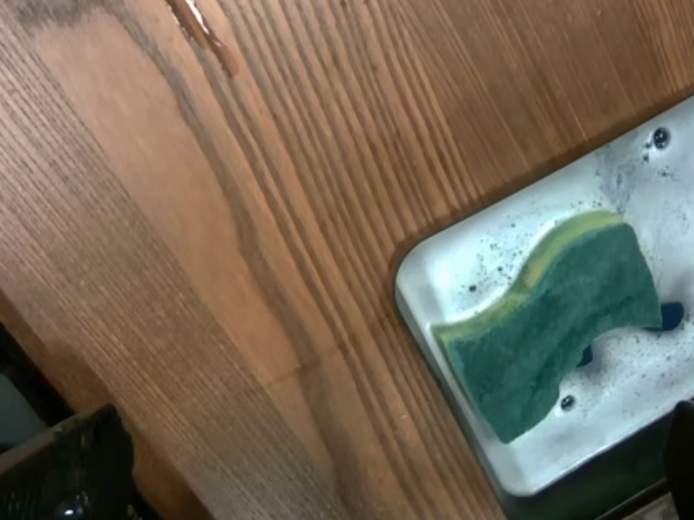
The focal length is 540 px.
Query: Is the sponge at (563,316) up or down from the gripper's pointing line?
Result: down
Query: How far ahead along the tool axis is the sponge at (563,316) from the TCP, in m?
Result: 0.153
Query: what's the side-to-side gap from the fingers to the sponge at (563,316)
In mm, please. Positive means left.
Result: -82
